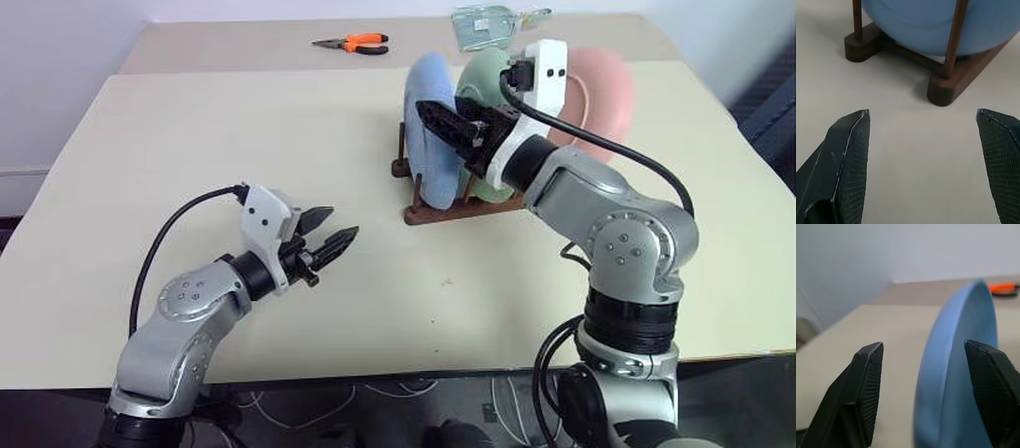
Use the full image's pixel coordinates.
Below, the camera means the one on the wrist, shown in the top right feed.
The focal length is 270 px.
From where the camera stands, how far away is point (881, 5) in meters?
0.227

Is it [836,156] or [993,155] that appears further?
[993,155]

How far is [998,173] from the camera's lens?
0.085 m

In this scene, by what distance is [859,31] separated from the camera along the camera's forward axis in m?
0.249

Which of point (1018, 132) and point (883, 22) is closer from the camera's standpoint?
point (1018, 132)

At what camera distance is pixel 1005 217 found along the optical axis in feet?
0.267

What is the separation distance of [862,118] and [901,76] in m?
0.157

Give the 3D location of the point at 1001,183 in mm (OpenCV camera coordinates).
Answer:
(28, 21, 83)

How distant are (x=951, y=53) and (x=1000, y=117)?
0.122 m

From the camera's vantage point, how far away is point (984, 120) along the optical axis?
0.099 metres

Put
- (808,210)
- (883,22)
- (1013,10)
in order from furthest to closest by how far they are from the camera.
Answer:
(883,22)
(1013,10)
(808,210)

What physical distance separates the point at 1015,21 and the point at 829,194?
176mm

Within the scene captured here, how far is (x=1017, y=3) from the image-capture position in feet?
0.561

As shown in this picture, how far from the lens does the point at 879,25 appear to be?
0.818ft

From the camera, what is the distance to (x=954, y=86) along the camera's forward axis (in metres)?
0.213

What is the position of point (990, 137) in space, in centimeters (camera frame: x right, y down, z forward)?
(2.8, 0.9, 9.2)

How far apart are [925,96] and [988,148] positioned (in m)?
0.134

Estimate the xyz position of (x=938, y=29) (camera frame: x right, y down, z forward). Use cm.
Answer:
(2.4, -6.5, 20.9)

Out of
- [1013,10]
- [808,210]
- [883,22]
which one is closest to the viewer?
[808,210]

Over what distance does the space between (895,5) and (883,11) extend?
1.7 cm

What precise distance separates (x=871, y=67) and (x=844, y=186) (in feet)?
0.635

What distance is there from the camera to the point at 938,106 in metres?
0.218

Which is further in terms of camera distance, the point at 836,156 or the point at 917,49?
the point at 917,49
